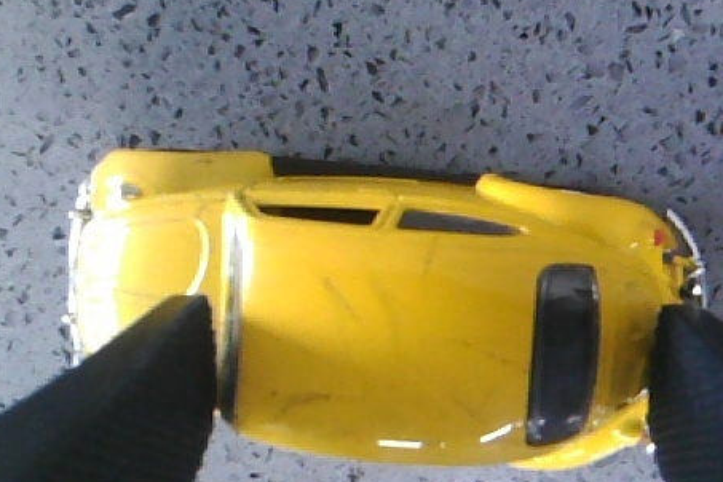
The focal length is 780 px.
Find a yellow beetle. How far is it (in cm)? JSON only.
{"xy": [407, 320], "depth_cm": 11.1}
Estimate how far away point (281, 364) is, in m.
0.113
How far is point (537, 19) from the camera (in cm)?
14.3
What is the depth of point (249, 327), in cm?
11.4
